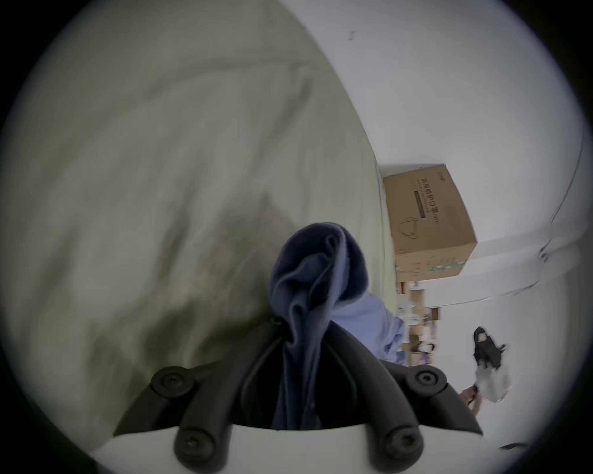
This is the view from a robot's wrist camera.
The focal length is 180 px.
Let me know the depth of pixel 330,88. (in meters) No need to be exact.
0.35
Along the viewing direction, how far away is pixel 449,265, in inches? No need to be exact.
31
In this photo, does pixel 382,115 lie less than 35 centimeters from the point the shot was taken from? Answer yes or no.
no
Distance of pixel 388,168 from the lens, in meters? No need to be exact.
1.04
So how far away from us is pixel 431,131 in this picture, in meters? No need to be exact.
0.70
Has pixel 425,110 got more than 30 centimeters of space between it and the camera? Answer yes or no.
yes
